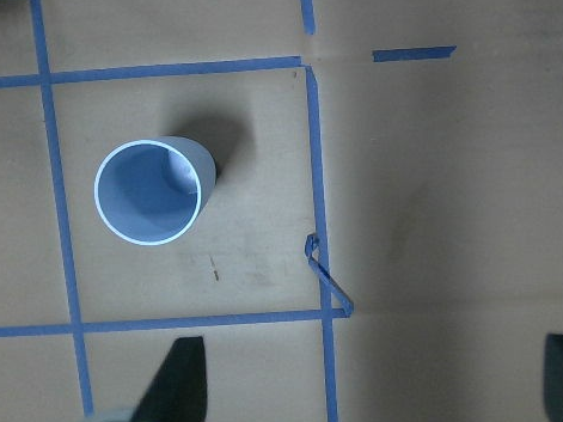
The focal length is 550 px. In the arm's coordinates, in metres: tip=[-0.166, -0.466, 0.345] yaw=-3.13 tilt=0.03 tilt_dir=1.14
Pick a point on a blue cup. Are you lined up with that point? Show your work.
Blue cup: pixel (153, 188)
Going straight down, the gripper lands at: (354, 155)
Error right in the picture ≈ -0.178 m
Error up in the picture ≈ -0.026 m
Picture right, in the arm's axes = (cos(yaw), sin(yaw)) = (cos(-3.13), sin(-3.13)) = (-1.000, -0.012)
Picture up, in the arm's axes = (-sin(yaw), cos(yaw)) = (0.012, -1.000)
Move = error right × picture right + error up × picture up = -0.178 × (-1.000, -0.012) + (-0.026) × (0.012, -1.000) = (0.178, 0.028) m
Target = tip + move = (-0.166, -0.466) + (0.178, 0.028) = (0.012, -0.438) m
Length of the move = √(0.178² + 0.028²) = 0.180 m
Lined up (within 0.02 m)? 0.180 ≥ 0.02, so no
